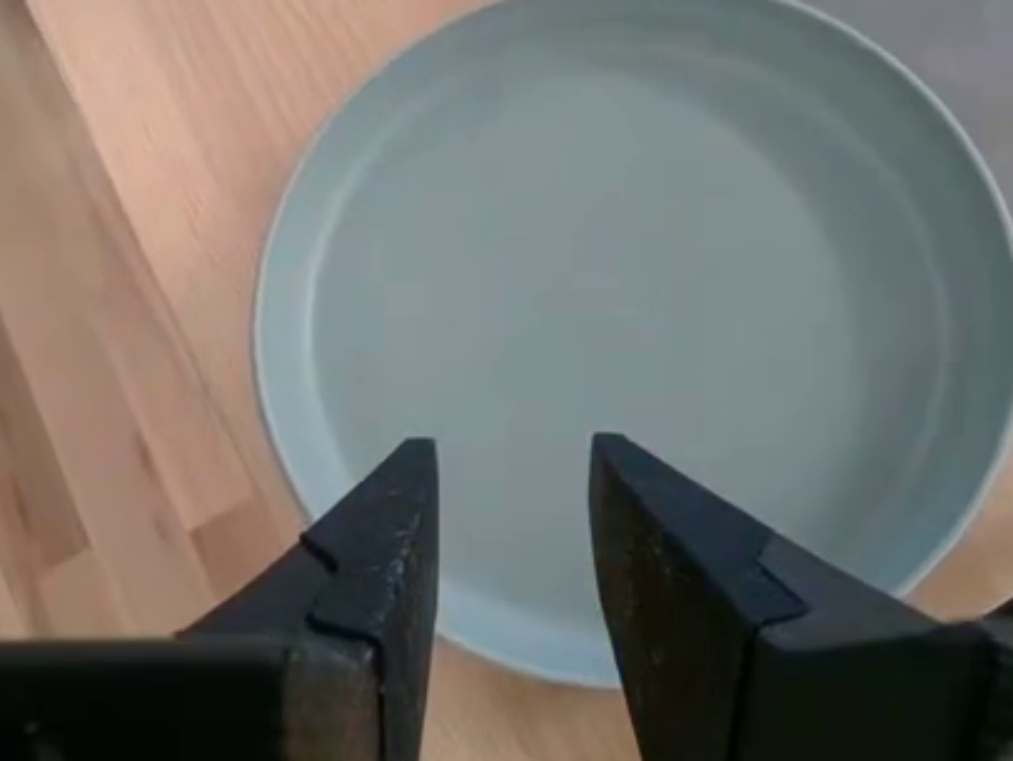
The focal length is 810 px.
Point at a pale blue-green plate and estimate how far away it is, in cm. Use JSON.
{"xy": [649, 280], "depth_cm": 22.3}
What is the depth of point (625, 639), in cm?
8.9
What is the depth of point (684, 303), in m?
0.220
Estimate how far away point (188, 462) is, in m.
0.393
